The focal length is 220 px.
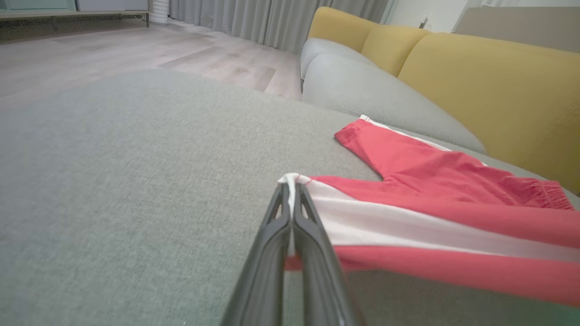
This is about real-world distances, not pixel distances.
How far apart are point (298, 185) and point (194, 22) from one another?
409.4 centimetres

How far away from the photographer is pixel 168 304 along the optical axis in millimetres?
125

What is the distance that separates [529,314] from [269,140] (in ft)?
0.962

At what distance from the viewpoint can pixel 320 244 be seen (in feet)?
0.230

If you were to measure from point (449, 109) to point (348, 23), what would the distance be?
78.35 inches

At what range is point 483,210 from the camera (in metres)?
0.116

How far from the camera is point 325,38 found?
2.519 metres

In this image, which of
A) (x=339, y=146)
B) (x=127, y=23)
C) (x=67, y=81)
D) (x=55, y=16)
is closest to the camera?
(x=339, y=146)

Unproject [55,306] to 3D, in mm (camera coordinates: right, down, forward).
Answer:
(-124, 71, 108)

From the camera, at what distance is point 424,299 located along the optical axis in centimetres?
16.2

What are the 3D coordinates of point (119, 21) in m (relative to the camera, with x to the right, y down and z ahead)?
(-1.797, -1.597, 2.233)

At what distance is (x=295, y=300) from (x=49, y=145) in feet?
0.803

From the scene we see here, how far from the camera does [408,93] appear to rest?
898 mm

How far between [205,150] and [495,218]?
22.9 centimetres

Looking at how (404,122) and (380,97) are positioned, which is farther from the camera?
(380,97)

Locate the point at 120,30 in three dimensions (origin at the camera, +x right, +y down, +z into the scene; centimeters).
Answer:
(-155.6, -131.0, 195.1)

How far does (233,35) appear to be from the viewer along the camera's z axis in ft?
10.799

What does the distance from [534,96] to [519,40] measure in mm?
687

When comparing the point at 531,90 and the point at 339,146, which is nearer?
the point at 339,146

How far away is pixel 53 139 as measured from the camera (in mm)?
192

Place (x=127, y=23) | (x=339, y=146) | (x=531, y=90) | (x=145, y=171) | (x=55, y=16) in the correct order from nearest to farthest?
(x=145, y=171)
(x=339, y=146)
(x=531, y=90)
(x=55, y=16)
(x=127, y=23)

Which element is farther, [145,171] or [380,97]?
[380,97]

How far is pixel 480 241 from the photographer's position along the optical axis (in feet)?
0.366
